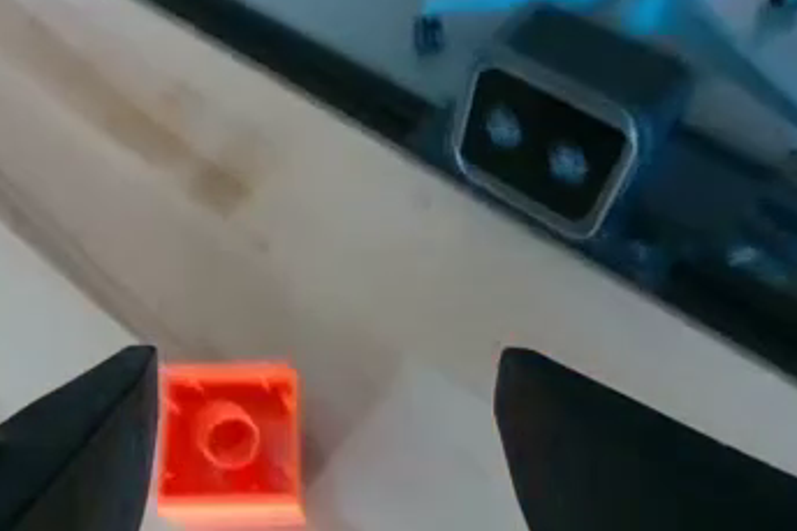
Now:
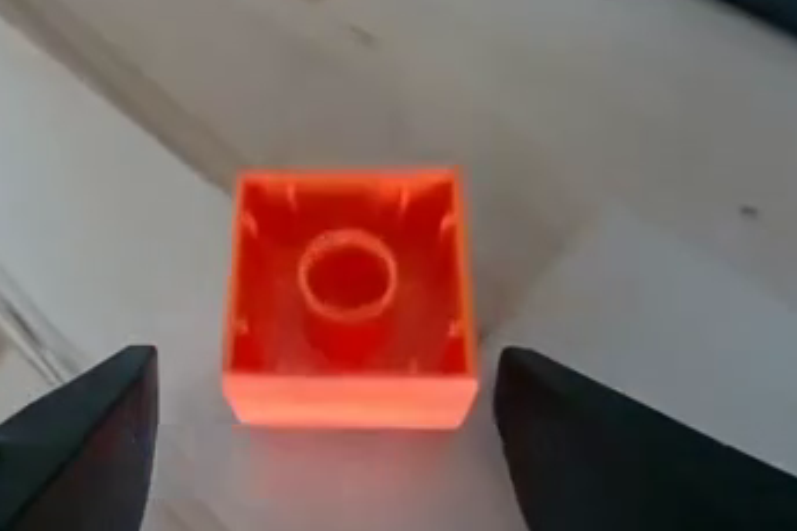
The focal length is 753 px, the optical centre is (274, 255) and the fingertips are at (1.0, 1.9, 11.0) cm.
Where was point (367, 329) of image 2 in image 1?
[241, 471]
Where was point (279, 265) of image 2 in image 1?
[190, 431]
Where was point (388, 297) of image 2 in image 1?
[253, 451]
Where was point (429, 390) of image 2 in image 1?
[281, 503]
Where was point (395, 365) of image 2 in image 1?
[263, 490]
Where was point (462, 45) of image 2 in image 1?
[325, 248]
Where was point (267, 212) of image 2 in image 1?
[187, 393]
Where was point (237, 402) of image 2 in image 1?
[169, 516]
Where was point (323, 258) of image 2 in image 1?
[215, 428]
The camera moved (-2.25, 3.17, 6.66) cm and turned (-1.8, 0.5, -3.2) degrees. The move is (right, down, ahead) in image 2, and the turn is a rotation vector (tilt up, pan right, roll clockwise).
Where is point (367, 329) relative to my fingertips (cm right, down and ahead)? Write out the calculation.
Same point in image 1: (241, 471)
Lens distortion: small
With the camera's turn undone = (241, 471) rotated by (1.8, -0.5, 3.2) degrees = (223, 443)
Parallax in x = 223 - 367 = -144 px
Pixels from centre = 223 - 274 = -51 px
Depth = (focal length * move right - pixels from centre * move ahead) / parallax = (753 * (-2.25) - (-51) * 6.66) / (-144) = (-1694.25 - (-339.66)) / (-144) = -1354.59 / (-144) = 9.4 cm
Right of the camera = (x - centre x) * depth / focal length = (367 - 274) * 9.4 / 753 = 1.2 cm
Down from the camera = (y - centre y) * depth / focal length = (329 - 255) * 9.4 / 753 = 0.9 cm
From the fingertips = (right, down, depth) - fingertips = (1.2, 0.9, 9.4) - (1.0, 1.9, 11.0) = (0.2, -1.0, -1.6) cm
Is that point where the fingertips would close? maybe
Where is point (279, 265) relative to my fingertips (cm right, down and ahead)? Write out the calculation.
Same point in image 1: (190, 431)
Lens distortion: small
With the camera's turn undone = (190, 431) rotated by (1.8, -0.5, 3.2) degrees = (175, 401)
Parallax in y = 401 - 265 = 136 px
Pixels from centre = 401 - 255 = 146 px
Depth = (focal length * move down - pixels from centre * move ahead) / parallax = (753 * 3.17 - 146 * 6.66) / 136 = (2387.01 - 972.36) / 136 = 1414.65 / 136 = 10.4 cm
Right of the camera = (x - centre x) * depth / focal length = (279 - 274) * 10.4 / 753 = 0.1 cm
Down from the camera = (y - centre y) * depth / focal length = (265 - 255) * 10.4 / 753 = 0.1 cm
From the fingertips = (right, down, depth) - fingertips = (0.1, 0.1, 10.4) - (1.0, 1.9, 11.0) = (-0.9, -1.8, -0.6) cm
Is that point where the fingertips would close? no
